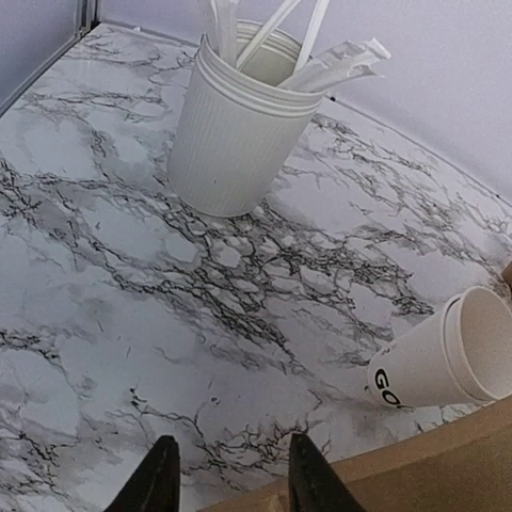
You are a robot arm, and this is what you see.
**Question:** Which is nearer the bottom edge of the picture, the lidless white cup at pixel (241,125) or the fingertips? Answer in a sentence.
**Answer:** The fingertips are nearer the bottom of the picture than the lidless white cup at pixel (241,125).

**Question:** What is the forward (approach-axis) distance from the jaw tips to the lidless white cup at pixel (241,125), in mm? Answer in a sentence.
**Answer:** The approach depth from the fingertips to the lidless white cup at pixel (241,125) is about 205 millimetres.

